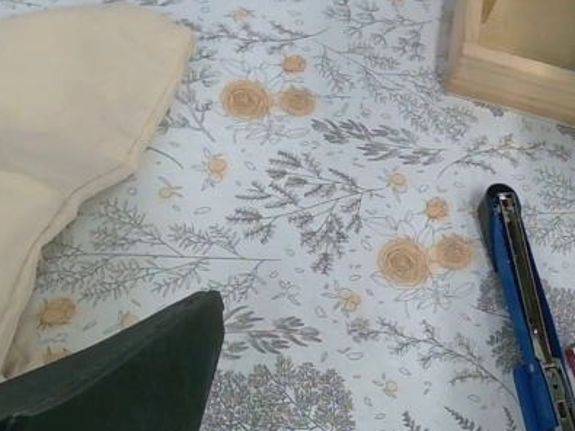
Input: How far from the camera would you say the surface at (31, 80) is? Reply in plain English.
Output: The surface at (31, 80) lies at roughly 48.3 cm from the camera.
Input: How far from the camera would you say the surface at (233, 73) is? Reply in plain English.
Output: The surface at (233, 73) lies at roughly 52.8 cm from the camera.
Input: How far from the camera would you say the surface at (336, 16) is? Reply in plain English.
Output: The surface at (336, 16) lies at roughly 56.7 cm from the camera.
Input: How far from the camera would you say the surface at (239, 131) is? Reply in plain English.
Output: The surface at (239, 131) lies at roughly 50.2 cm from the camera.
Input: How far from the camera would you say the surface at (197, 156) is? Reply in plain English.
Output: The surface at (197, 156) lies at roughly 48.9 cm from the camera.
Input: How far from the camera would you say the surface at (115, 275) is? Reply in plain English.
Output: The surface at (115, 275) lies at roughly 44.2 cm from the camera.
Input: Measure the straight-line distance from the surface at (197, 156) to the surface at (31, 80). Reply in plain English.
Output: The distance from the surface at (197, 156) to the surface at (31, 80) is 12.3 cm.
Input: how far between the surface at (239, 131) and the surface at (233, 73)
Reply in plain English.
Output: The real-world distance between the surface at (239, 131) and the surface at (233, 73) is approximately 5.7 cm.
